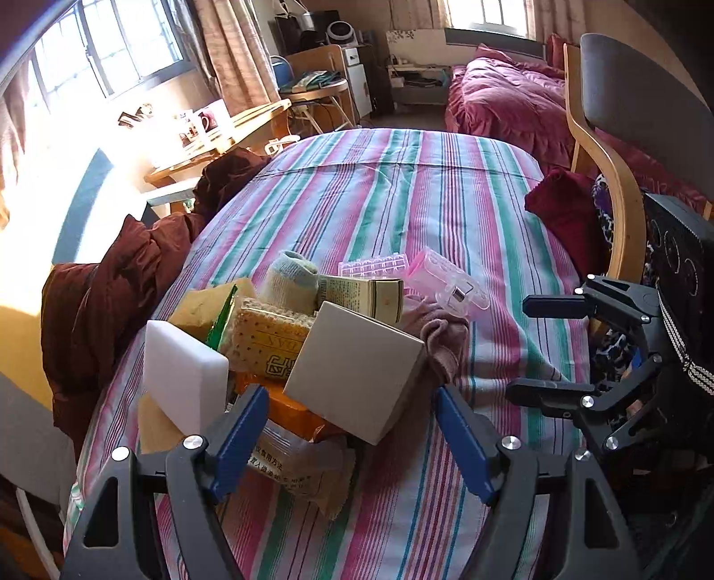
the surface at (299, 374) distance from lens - 4.9 inches
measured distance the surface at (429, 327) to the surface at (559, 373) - 4.9 inches
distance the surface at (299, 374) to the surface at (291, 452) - 2.3 inches
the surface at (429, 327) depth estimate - 6.8 inches
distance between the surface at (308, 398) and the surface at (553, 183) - 13.4 inches
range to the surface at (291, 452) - 5.7 inches
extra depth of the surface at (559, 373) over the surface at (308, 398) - 2.0 inches
